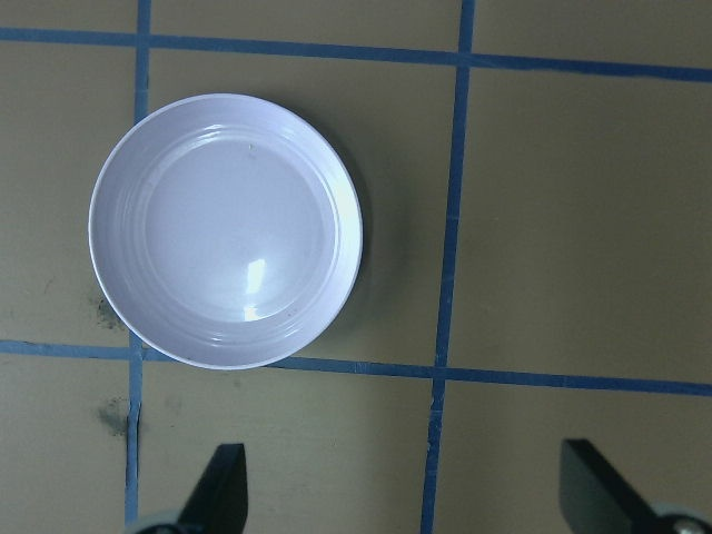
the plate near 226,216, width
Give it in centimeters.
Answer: It's about 20.0cm across.
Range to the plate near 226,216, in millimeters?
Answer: It's 397mm away.
